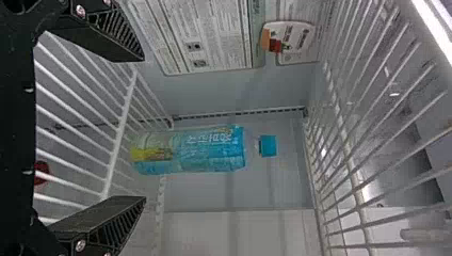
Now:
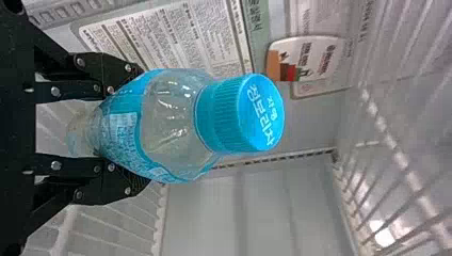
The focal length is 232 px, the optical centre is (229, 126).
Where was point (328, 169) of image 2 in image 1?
[300, 122]
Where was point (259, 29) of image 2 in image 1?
[257, 13]
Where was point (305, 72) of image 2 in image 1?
[287, 46]
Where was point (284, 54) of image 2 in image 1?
[273, 32]
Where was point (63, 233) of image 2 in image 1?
[116, 144]
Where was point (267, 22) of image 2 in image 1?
[263, 9]
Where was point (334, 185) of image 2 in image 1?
[302, 134]
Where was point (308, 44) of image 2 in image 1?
[290, 27]
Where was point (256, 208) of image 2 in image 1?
hidden
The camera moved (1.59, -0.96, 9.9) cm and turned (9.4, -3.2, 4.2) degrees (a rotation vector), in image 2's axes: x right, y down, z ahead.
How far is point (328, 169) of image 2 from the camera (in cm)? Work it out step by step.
Match in image 1: (300, 122)
Lens distortion: small
Corrected for the turn = (300, 122) rotated by (-9.4, 3.2, -4.2) degrees = (316, 155)
Parallax in y = 155 - 169 = -14 px
Pixels from centre = 155 - 126 = 29 px
Depth = (focal length × move down - pixels from centre × move ahead) / parallax = (232 × (-0.96) - 29 × 9.9) / (-14) = (-222.72 - 287.1) / (-14) = -509.82 / (-14) = 36.4 cm
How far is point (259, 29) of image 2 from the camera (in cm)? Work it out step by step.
Match in image 1: (257, 13)
Lens distortion: small
Corrected for the turn = (257, 13) rotated by (-9.4, 3.2, -4.2) degrees = (262, 54)
Parallax in y = 54 - 29 = 25 px
Pixels from centre = 54 - 126 = -72 px
Depth = (focal length × move down - pixels from centre × move ahead) / parallax = (232 × (-0.96) - (-72) × 9.9) / 25 = (-222.72 - (-712.8)) / 25 = 490.08 / 25 = 19.6 cm
